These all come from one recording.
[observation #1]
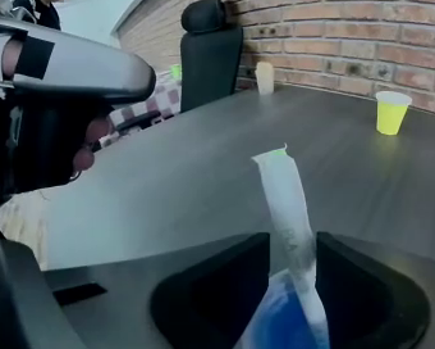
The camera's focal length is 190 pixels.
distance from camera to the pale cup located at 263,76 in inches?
22.4 inches

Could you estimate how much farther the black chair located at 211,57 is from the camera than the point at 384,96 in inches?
19.1 inches

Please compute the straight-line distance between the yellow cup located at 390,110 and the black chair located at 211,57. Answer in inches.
28.2 inches

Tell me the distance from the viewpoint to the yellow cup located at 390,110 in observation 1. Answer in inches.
9.6 inches

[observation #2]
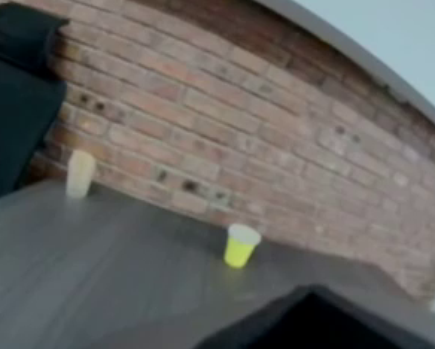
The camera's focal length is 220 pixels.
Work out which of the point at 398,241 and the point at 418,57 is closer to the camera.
the point at 418,57

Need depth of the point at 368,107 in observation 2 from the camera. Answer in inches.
24.3 inches

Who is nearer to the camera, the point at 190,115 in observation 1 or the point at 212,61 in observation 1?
the point at 190,115 in observation 1

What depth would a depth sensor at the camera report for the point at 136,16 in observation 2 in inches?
23.9 inches

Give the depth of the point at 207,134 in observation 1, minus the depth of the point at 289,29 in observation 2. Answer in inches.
-5.4 inches

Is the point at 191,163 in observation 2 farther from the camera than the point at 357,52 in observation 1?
yep

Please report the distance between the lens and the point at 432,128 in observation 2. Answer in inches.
24.1 inches

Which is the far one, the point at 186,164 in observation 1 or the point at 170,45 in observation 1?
the point at 170,45 in observation 1

